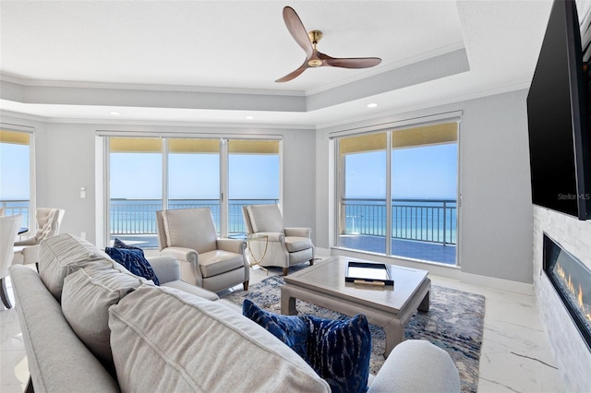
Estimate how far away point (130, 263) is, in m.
1.705
